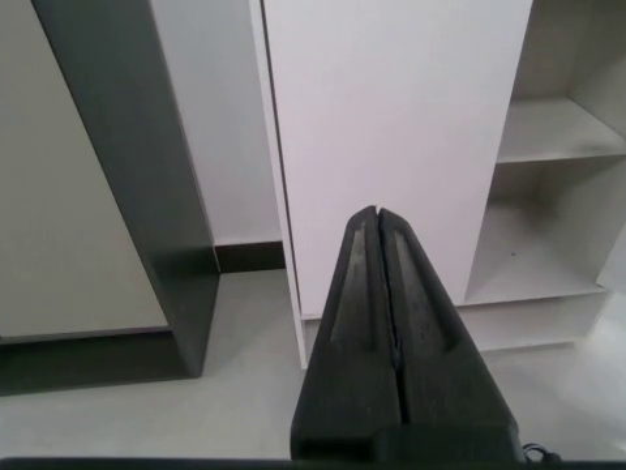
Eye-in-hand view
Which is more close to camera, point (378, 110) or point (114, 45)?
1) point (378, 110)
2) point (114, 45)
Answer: 1
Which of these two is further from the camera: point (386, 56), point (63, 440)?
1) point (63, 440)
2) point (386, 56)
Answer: 1
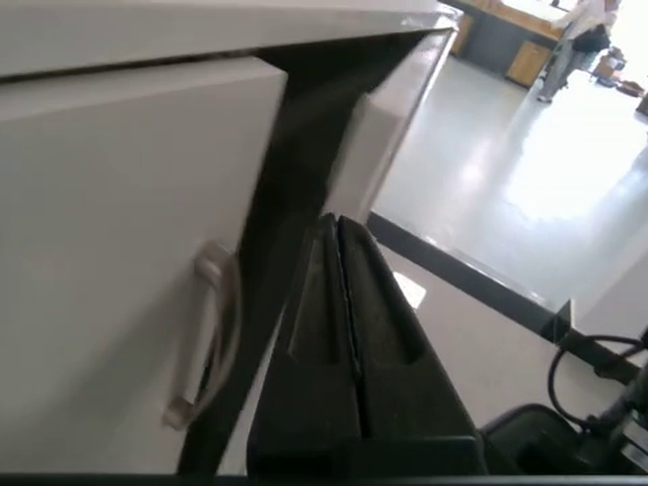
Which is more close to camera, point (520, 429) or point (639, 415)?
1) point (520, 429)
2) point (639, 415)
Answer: 2
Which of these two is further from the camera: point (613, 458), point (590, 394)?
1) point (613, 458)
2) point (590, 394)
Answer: 2
